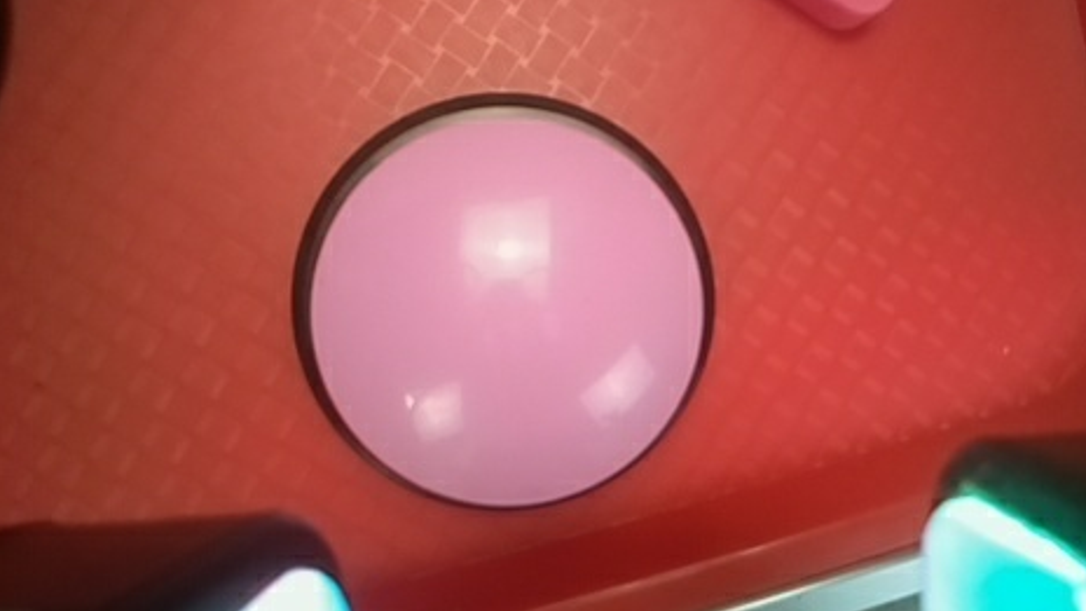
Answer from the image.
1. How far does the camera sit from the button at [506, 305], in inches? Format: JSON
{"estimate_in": 5.3}
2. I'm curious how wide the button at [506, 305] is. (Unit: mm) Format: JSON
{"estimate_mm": 75}
